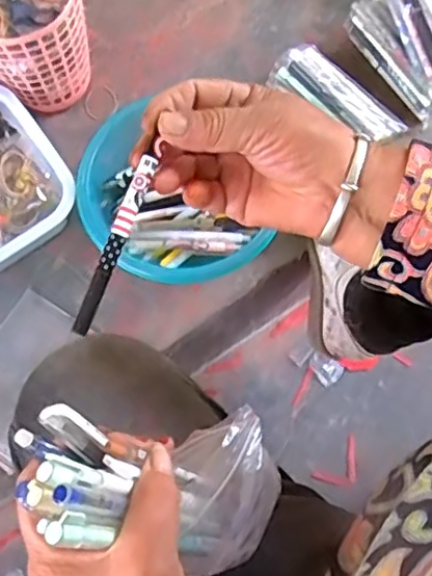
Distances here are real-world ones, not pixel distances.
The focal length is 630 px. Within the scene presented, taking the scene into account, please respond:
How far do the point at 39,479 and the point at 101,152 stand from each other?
50.0cm

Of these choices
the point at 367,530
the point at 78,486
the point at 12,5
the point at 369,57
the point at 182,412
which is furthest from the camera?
the point at 369,57

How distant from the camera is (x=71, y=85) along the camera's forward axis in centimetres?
77.2

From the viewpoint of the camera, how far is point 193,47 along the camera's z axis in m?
0.837

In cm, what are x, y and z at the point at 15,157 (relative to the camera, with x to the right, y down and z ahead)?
(-22.2, -14.4, 71.5)

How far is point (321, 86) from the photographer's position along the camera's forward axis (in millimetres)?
761

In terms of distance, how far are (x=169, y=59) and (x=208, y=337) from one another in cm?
37.2

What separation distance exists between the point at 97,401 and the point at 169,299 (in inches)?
12.96

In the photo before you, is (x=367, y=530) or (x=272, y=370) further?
(x=272, y=370)

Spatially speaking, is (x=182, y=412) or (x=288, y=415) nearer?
(x=182, y=412)

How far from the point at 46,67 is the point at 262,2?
0.316m

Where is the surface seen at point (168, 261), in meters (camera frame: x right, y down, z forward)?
(-0.050, -0.028, 0.684)

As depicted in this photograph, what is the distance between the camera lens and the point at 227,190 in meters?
0.371

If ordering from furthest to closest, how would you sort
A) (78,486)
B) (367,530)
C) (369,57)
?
1. (369,57)
2. (367,530)
3. (78,486)

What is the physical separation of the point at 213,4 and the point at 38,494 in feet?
2.476

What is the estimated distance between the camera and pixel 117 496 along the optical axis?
291mm

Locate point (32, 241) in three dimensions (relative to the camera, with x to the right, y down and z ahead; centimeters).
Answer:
(-19.9, -5.0, 70.1)

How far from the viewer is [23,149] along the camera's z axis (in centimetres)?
73.3

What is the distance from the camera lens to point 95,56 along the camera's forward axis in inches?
33.07

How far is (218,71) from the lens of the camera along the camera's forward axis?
82.9cm

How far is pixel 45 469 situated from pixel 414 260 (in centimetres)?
21.2

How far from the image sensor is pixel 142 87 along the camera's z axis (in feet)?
2.723

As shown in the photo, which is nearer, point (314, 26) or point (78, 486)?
point (78, 486)
